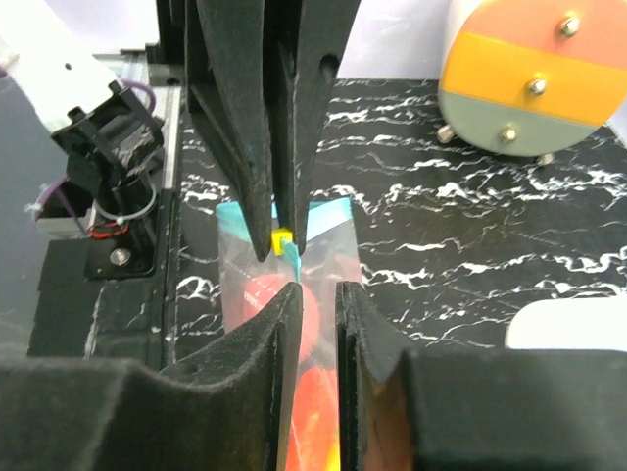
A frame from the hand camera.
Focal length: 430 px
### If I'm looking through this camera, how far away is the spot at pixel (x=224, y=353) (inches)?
About 3.2 in

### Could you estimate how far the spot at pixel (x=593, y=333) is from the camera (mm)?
About 297 mm

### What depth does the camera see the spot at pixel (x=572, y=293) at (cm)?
About 48.8 cm

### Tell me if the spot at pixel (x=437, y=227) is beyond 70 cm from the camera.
No

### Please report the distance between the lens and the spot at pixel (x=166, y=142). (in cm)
About 58.6 cm

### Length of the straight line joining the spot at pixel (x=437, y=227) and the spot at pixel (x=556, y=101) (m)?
About 0.218 m

